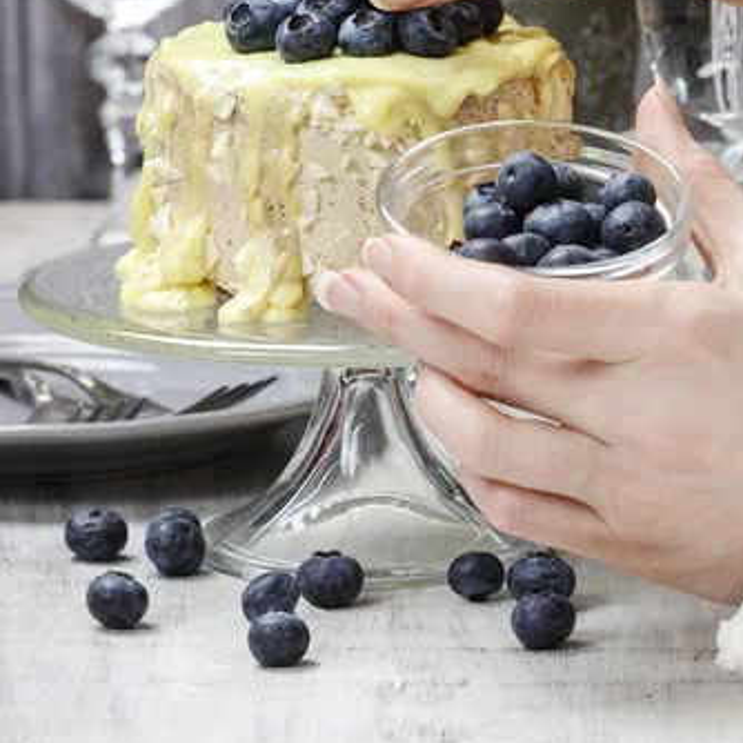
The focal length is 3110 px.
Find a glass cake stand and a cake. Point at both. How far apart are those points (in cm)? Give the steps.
Glass cake stand: pixel (337, 450), depth ≈ 106.6 cm
Cake: pixel (296, 156), depth ≈ 103.8 cm
Offset across the image ≈ 10.2 cm
Depth offset = 106.6 − 103.8 = 2.8 cm
Total distance = √(offset across the image² + depth offset²) = √(10.2² + 2.8²) = 10.6 cm
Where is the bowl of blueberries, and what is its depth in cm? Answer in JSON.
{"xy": [541, 201], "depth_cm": 94.9}
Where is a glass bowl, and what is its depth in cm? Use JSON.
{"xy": [477, 163], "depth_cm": 98.9}
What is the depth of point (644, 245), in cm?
92.4
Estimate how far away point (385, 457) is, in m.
1.068
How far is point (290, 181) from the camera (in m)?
1.039
